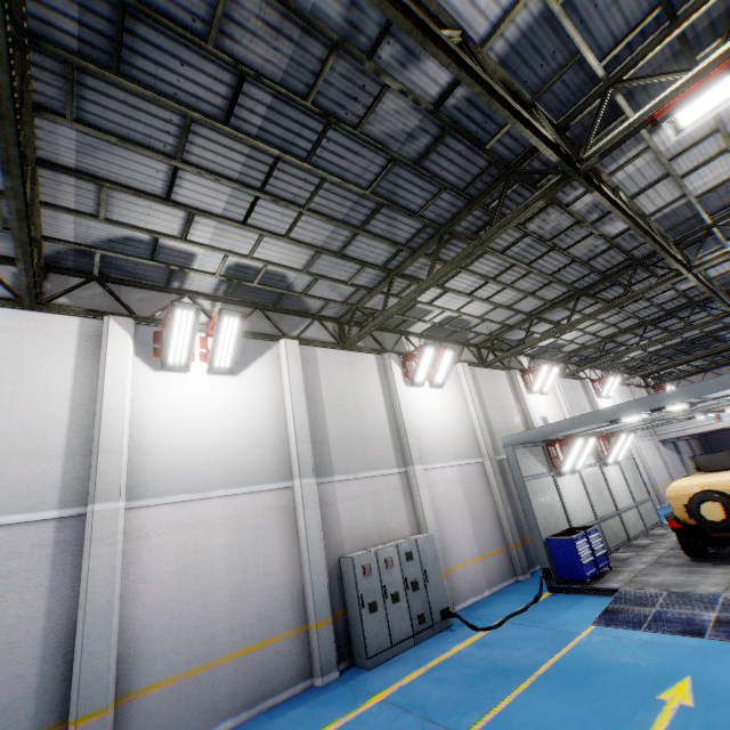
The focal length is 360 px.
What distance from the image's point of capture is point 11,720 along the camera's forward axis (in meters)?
5.25

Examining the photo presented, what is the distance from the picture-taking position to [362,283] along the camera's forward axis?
10570 millimetres

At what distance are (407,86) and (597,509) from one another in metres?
14.8

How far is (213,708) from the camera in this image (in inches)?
259

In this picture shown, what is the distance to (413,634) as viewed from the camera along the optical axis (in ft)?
28.7

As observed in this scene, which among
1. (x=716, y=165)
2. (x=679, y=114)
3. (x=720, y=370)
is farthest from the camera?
(x=720, y=370)

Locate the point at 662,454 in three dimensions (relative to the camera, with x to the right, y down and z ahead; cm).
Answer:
(2080, 627, 2555)

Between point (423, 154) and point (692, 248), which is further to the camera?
point (692, 248)

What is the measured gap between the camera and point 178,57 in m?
4.86

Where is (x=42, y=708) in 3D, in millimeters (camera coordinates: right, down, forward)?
(-4814, 5138, 5453)

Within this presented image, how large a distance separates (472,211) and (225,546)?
9.14m

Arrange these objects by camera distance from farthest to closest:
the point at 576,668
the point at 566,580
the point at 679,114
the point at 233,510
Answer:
the point at 566,580 → the point at 233,510 → the point at 576,668 → the point at 679,114

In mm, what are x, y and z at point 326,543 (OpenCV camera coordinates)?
(-942, 4402, 9000)

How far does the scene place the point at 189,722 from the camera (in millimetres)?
6332

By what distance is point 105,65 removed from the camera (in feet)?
15.8

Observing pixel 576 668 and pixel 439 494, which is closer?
pixel 576 668

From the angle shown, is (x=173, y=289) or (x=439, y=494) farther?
(x=439, y=494)

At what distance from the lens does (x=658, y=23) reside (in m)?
5.52

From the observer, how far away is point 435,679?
6.92 meters

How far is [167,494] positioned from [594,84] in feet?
35.9

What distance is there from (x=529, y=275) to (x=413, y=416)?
6.01m

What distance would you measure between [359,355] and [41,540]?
8.65 meters

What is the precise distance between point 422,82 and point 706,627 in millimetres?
10859
